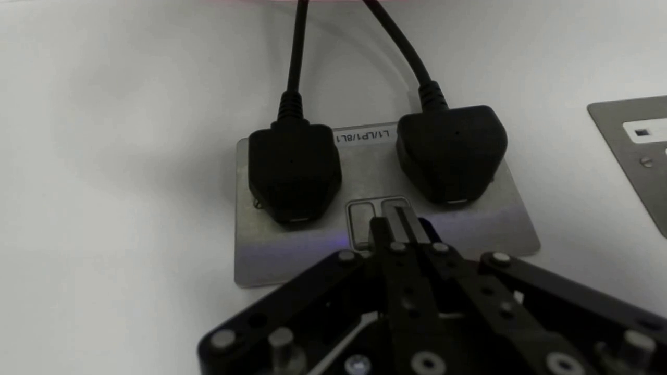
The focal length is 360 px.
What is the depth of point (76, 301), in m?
0.170
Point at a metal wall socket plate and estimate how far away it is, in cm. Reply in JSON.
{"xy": [485, 225], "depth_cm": 17.7}
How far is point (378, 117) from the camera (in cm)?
21.4
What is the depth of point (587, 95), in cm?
21.5
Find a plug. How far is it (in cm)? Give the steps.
Pixel: (452, 139)
Edge pixels: (396, 146), (501, 159)
Apparent span = √((501 − 396)² + (159 − 146)²) = 106 px
Physical span ≈ 5.0 cm
Depth = focal length × physical span ÷ apparent span = 360 × 5.0 ÷ 106 = 17.0 cm
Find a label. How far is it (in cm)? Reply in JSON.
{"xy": [373, 134], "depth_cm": 20.7}
